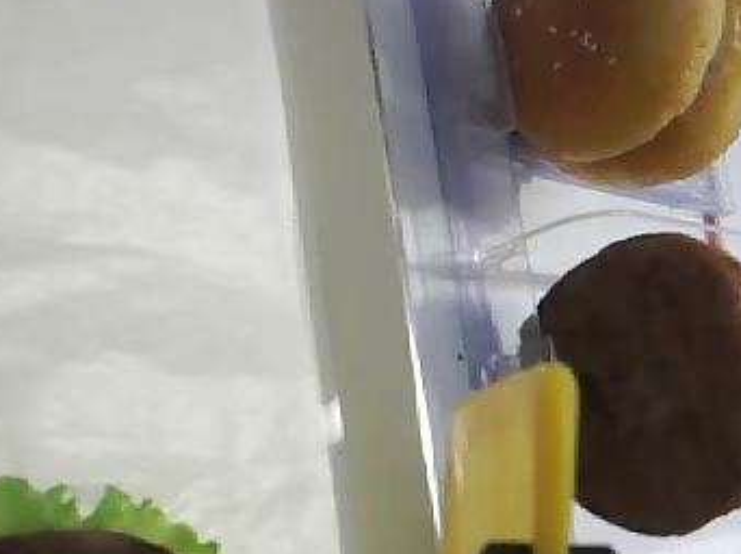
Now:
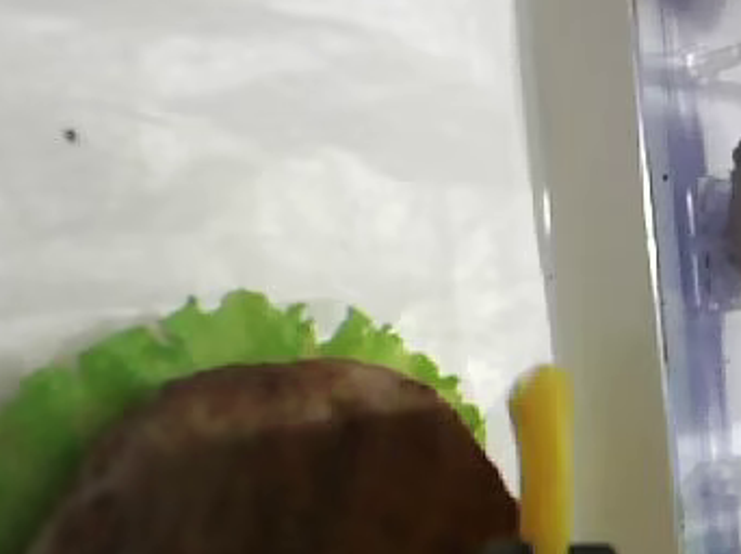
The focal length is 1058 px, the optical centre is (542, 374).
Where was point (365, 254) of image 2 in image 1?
[147, 440]
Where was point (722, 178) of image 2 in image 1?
[511, 354]
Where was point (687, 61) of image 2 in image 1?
[474, 257]
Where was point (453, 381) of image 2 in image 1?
[215, 547]
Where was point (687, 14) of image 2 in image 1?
[474, 217]
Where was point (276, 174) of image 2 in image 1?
[59, 376]
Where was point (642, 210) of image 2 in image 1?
[412, 388]
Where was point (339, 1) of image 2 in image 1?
[123, 231]
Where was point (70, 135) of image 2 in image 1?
out of view
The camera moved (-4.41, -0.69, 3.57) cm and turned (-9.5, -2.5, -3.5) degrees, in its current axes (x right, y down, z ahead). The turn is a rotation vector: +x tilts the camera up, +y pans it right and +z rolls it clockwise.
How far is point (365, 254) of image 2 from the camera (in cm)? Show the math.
Match in image 1: (147, 440)
Lens distortion: small
With the camera's turn undone = (147, 440) rotated by (9.5, 2.5, 3.5) degrees = (199, 242)
Disparity in x = 199 − 365 = -166 px
Pixels from centre = 199 − 542 = -343 px
Depth = (focal length × move right − pixels from centre × move ahead) / disparity = (1058 × (-4.41) − (-343) × 3.57) / (-166) = (-4665.78 − (-1224.51)) / (-166) = -3441.27 / (-166) = 20.7 cm
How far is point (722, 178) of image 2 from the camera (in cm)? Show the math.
Match in image 1: (511, 354)
Lens distortion: small
With the camera's turn undone = (511, 354) rotated by (9.5, 2.5, 3.5) degrees = (564, 176)
Disparity in x = 564 − 722 = -158 px
Pixels from centre = 564 − 542 = 22 px
Depth = (focal length × move right − pixels from centre × move ahead) / disparity = (1058 × (-4.41) − 22 × 3.57) / (-158) = (-4665.78 − 78.54) / (-158) = -4744.32 / (-158) = 30.0 cm
